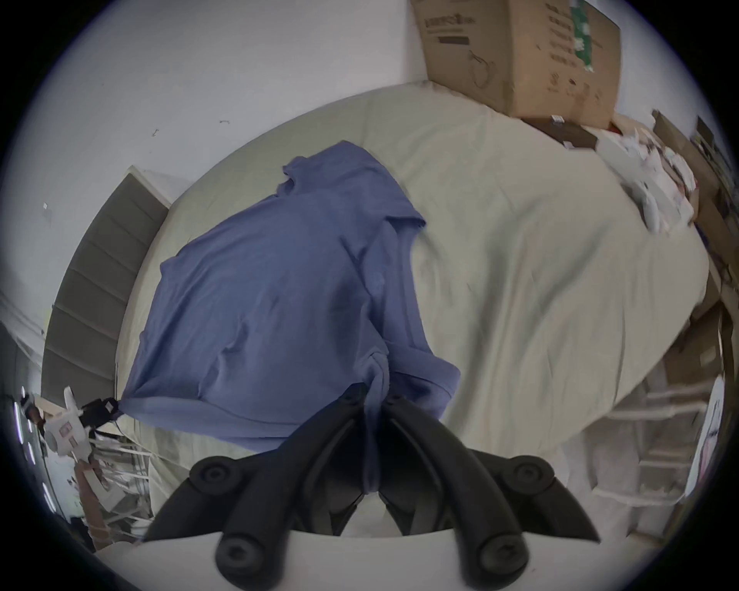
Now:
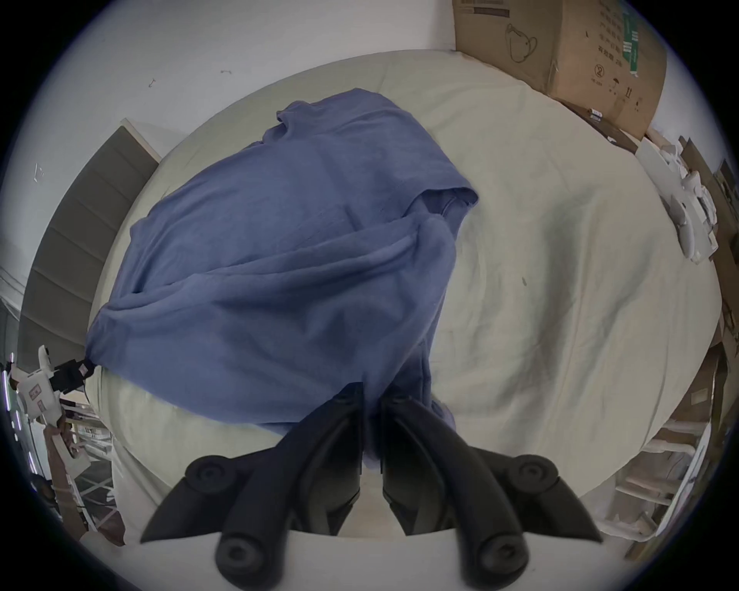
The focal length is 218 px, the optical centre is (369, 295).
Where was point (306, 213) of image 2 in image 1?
[322, 258]
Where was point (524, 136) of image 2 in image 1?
[479, 171]
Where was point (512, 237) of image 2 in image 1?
[460, 259]
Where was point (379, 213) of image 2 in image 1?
[370, 255]
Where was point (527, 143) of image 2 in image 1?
[480, 178]
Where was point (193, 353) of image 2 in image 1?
[246, 360]
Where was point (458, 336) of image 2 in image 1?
[424, 327]
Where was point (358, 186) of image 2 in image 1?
[354, 237]
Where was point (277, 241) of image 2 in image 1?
[304, 279]
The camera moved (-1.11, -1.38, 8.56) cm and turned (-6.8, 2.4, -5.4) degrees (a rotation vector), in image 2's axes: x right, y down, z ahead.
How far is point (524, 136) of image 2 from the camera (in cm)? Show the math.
Same point in image 1: (479, 171)
Lens distortion: too large to triangulate
Estimated depth ≈ 17.5 cm
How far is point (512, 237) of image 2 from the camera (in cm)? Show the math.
Same point in image 1: (460, 259)
Lens distortion: too large to triangulate
Estimated depth ≈ 13.5 cm
